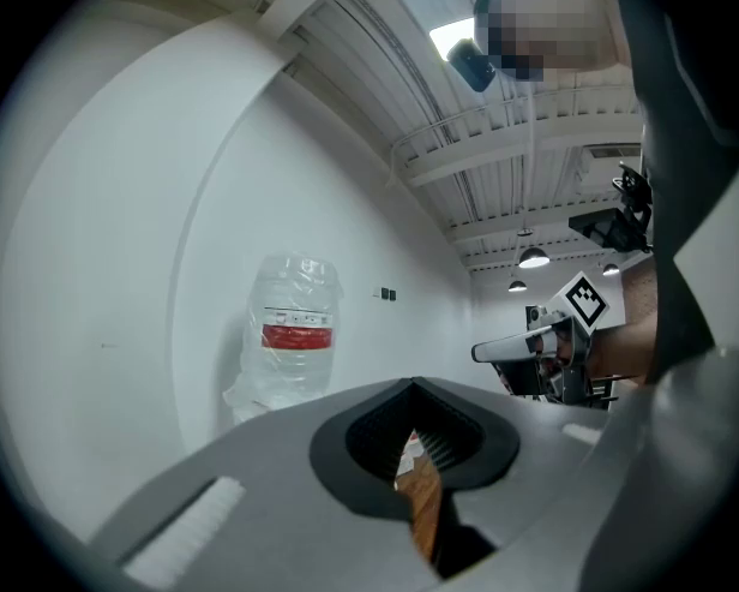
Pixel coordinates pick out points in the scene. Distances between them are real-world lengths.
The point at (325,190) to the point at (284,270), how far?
About 86.6 centimetres.
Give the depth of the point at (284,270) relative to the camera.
Depth: 44.5 centimetres.
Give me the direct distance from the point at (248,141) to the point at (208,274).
I'd say 68.4 centimetres.
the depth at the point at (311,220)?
I'd say 95.3 centimetres.
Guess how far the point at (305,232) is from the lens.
It's about 91.7 centimetres away.
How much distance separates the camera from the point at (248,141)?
The camera is 61.6 centimetres from the point at (248,141).
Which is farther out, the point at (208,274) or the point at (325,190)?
The point at (325,190) lies farther out.
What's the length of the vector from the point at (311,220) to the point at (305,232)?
approx 9.4 centimetres
